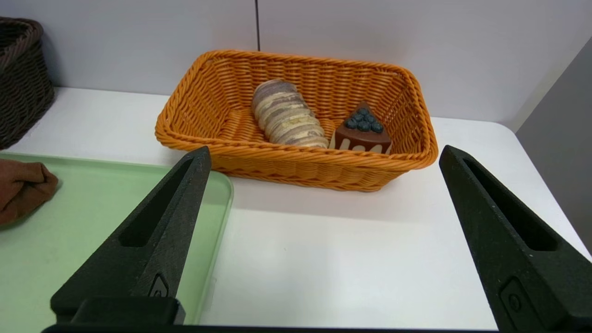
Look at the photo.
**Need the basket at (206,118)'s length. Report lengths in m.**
Roughly 0.30 m.

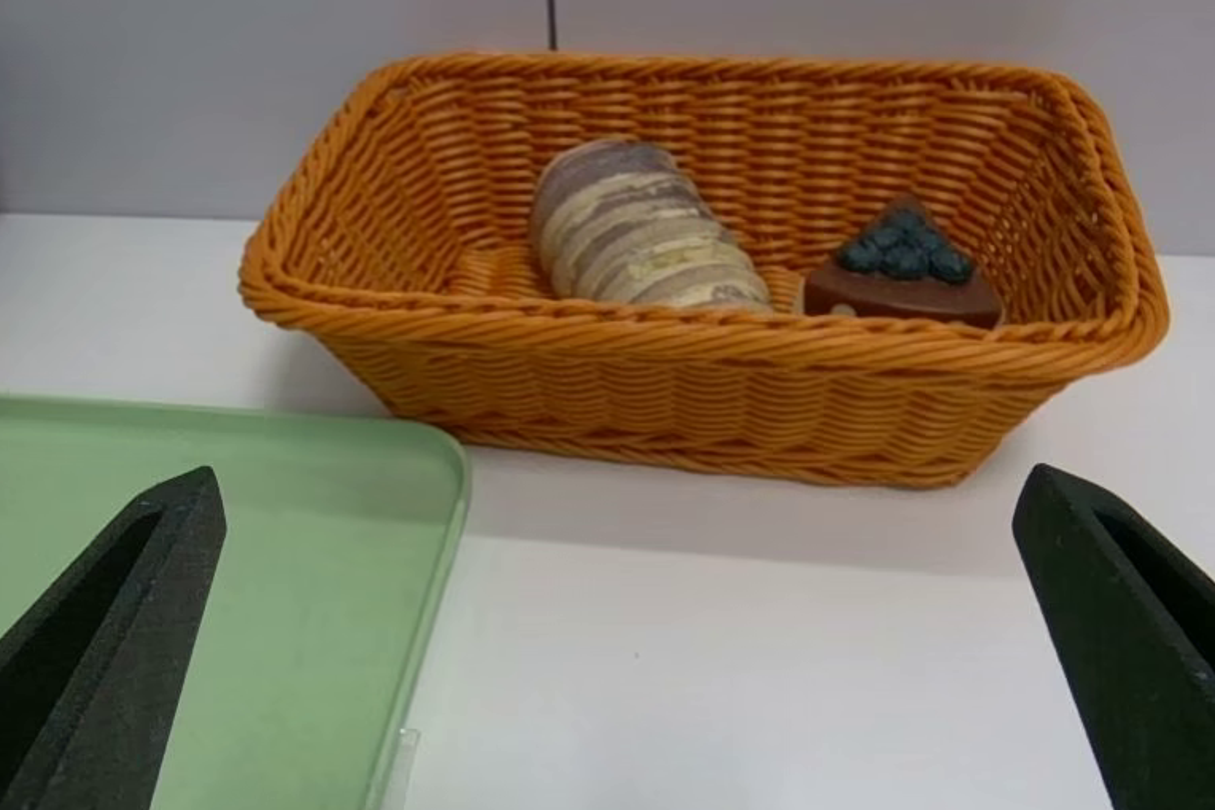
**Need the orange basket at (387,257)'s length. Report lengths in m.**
Roughly 0.30 m.

